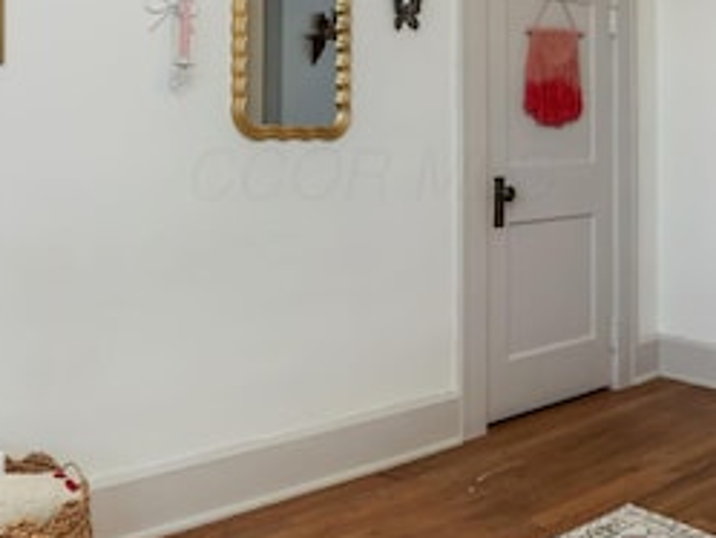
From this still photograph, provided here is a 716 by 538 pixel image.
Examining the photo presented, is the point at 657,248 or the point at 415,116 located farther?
the point at 657,248

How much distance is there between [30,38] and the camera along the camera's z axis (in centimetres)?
230

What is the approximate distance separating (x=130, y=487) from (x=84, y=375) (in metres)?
0.36

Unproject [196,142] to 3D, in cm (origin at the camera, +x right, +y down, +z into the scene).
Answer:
(-50, -40, 264)

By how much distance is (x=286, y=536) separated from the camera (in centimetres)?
267

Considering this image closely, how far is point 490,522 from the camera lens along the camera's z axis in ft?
9.00

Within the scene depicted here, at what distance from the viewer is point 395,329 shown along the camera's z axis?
10.6 feet

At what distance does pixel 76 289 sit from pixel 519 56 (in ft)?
6.69

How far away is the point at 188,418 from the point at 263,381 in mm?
280

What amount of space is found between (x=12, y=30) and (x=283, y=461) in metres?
1.58

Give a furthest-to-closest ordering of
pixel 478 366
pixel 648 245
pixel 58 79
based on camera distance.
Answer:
pixel 648 245 > pixel 478 366 > pixel 58 79

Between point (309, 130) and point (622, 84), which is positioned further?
point (622, 84)

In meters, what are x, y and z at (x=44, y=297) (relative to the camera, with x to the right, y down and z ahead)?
(-0.87, 0.07, 2.42)

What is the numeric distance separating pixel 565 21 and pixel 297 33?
1.43 metres

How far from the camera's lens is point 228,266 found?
9.07 ft

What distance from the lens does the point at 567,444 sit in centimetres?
339

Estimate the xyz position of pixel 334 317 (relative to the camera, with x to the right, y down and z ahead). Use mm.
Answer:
(-78, 159, 3053)

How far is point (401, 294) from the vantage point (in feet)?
10.6

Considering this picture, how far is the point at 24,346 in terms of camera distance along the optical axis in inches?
94.9

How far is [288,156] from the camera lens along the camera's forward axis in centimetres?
286

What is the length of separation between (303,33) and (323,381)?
1.20m

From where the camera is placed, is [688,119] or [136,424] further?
[688,119]

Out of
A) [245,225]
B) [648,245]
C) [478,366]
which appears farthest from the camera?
[648,245]
